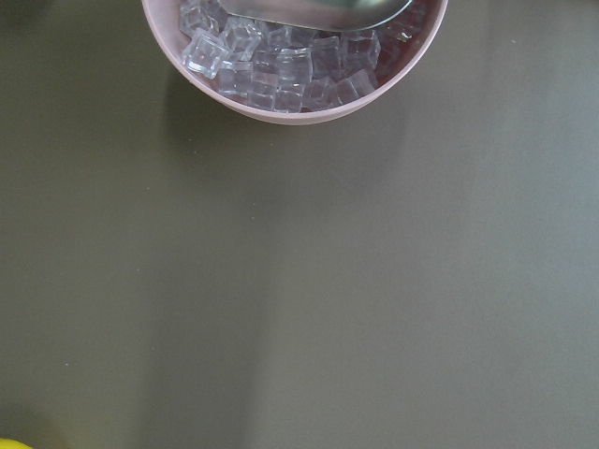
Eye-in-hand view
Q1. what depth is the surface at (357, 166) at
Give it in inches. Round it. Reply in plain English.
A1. The surface at (357, 166) sits 14 inches from the camera.

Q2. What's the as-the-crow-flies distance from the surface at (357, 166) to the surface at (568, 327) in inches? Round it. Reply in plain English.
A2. The surface at (357, 166) and the surface at (568, 327) are 8 inches apart.

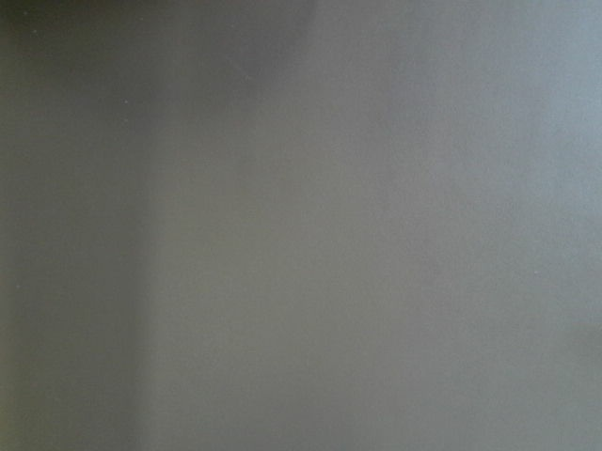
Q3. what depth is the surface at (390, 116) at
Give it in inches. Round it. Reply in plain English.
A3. The surface at (390, 116) sits 12 inches from the camera.

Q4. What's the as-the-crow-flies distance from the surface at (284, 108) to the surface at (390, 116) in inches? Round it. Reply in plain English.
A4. The surface at (284, 108) and the surface at (390, 116) are 3 inches apart.

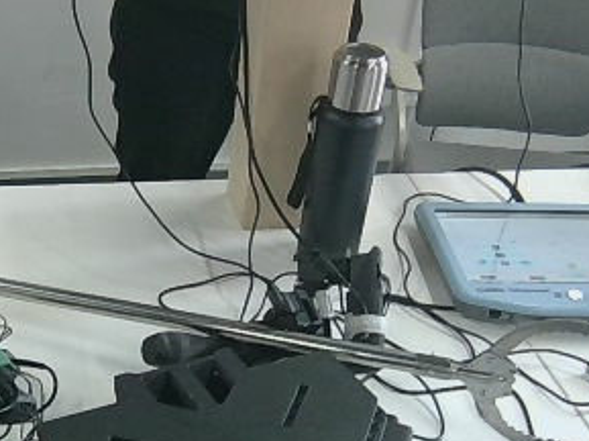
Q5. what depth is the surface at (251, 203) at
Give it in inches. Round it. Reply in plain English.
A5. The surface at (251, 203) sits 44 inches from the camera.

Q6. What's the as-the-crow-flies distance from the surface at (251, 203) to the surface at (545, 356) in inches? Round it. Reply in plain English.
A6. The surface at (251, 203) and the surface at (545, 356) are 15 inches apart.

